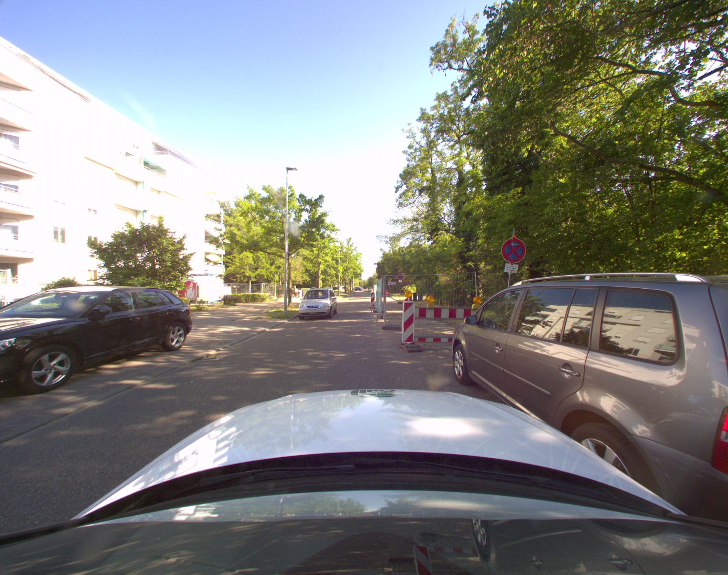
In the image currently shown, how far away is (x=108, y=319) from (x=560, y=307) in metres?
7.04

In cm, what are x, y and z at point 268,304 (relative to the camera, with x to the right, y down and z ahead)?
(-916, 166, 2479)

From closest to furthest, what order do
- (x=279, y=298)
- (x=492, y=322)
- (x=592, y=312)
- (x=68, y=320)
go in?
(x=592, y=312), (x=492, y=322), (x=68, y=320), (x=279, y=298)

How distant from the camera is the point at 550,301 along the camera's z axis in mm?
2455

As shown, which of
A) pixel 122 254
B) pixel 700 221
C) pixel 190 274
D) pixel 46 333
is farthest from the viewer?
pixel 190 274

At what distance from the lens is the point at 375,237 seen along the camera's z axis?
983 inches

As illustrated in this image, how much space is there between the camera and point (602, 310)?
1968 millimetres

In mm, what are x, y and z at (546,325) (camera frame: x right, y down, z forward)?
(1584, 352, 2435)

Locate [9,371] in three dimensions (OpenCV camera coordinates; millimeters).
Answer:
(-5015, 1172, 3795)

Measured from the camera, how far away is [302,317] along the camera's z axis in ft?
48.1

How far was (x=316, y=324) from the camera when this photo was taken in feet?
38.5

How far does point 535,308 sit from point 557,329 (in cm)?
38

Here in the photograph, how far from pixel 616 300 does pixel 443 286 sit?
43.4 ft

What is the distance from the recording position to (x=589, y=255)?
6.60 m

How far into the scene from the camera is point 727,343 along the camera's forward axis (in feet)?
4.27

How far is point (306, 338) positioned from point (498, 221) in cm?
648

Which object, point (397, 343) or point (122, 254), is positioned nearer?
point (397, 343)

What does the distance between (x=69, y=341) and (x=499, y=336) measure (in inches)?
265

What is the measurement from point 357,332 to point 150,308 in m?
5.64

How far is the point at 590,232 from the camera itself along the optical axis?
22.3 ft

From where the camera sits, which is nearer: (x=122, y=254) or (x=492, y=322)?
(x=492, y=322)

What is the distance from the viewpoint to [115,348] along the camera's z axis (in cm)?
520

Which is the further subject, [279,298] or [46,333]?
[279,298]
